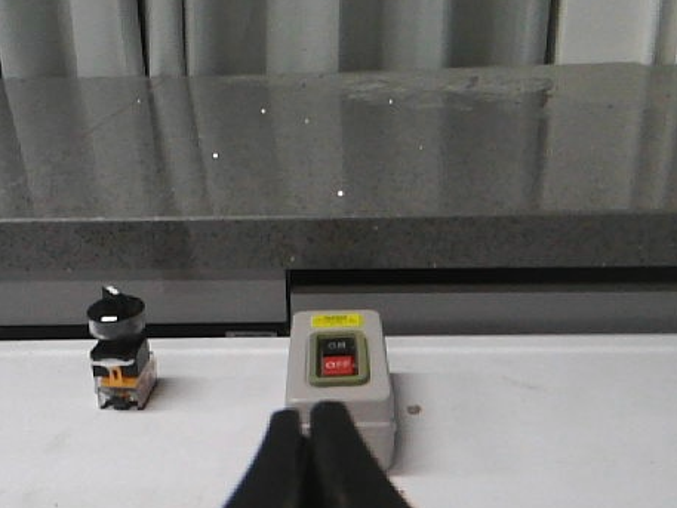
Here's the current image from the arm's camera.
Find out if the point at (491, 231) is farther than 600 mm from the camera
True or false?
False
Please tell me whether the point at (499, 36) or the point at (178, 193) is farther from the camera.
The point at (499, 36)
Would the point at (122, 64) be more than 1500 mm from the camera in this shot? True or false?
False
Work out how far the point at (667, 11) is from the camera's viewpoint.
1037 mm
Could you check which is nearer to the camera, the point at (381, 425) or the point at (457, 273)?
The point at (381, 425)
